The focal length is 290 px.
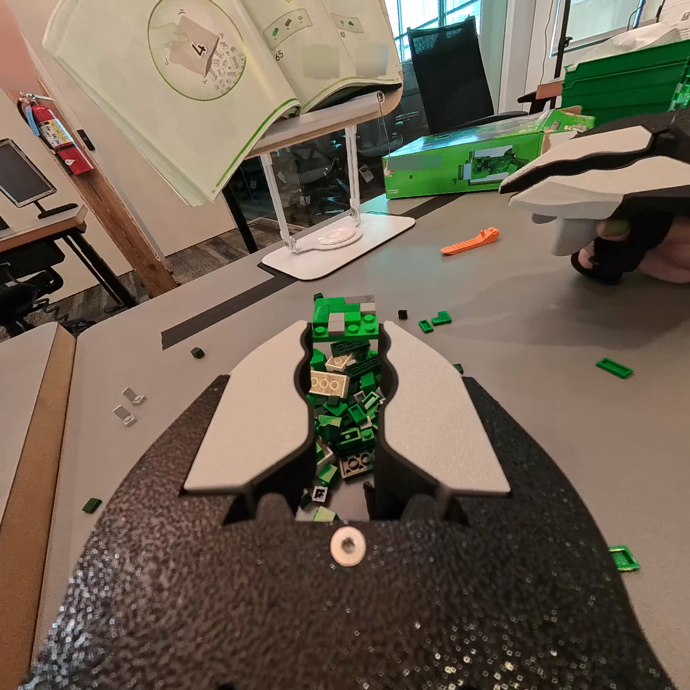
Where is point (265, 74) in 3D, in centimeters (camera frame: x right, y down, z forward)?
(-7.8, -26.5, 28.4)

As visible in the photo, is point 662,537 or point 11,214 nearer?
point 662,537

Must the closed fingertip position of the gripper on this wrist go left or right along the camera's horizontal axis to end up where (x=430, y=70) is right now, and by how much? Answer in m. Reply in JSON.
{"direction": "right", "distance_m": 0.329}

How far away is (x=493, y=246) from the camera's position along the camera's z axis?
0.35 m

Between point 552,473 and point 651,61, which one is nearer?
point 552,473

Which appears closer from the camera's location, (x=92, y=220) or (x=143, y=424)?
(x=143, y=424)

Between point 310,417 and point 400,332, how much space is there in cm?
5.6

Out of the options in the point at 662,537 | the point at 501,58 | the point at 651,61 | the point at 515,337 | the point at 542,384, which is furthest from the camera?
the point at 501,58

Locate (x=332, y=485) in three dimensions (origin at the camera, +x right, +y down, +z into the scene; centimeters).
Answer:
(-0.7, 8.1, 16.6)

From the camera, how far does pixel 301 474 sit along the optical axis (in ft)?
0.24

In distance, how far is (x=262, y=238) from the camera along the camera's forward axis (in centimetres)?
301.1

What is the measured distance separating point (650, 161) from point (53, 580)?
0.42 m

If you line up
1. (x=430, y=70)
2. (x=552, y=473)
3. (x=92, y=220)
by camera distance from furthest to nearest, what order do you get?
(x=92, y=220) → (x=430, y=70) → (x=552, y=473)

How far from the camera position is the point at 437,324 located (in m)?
0.26

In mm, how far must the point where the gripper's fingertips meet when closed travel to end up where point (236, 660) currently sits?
118

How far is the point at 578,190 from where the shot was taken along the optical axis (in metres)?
0.17

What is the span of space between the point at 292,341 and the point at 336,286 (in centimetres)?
26.1

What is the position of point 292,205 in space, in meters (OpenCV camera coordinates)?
(-0.622, -1.664, 3.442)

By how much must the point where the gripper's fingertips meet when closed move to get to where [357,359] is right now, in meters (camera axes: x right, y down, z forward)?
(0.010, 0.021, 0.095)

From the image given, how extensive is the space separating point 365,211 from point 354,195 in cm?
9.7

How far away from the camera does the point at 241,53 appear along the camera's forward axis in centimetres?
27.5

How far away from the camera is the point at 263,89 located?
28.3 centimetres

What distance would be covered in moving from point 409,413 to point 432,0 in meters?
5.96

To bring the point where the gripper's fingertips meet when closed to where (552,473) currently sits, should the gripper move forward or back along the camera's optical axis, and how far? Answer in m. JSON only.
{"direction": "back", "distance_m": 0.079}

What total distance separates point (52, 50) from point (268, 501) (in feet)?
1.46

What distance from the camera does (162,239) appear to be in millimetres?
3225

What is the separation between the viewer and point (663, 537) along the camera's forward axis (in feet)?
0.40
